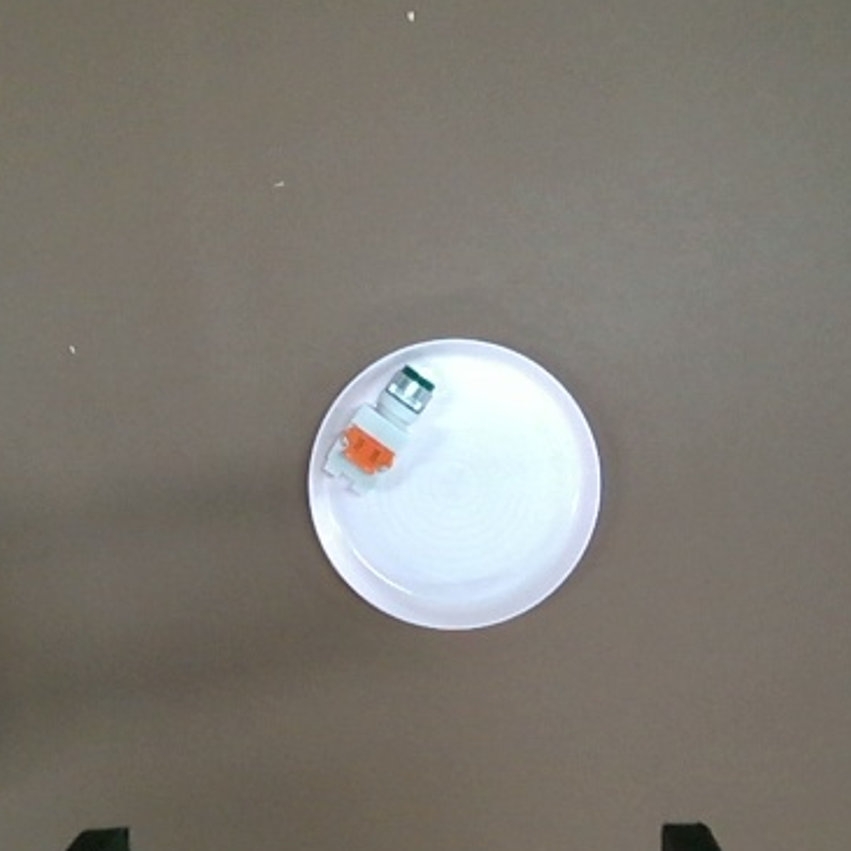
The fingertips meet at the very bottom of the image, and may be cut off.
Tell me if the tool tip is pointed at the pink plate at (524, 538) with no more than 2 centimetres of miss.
No
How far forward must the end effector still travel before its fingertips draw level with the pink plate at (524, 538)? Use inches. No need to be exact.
17
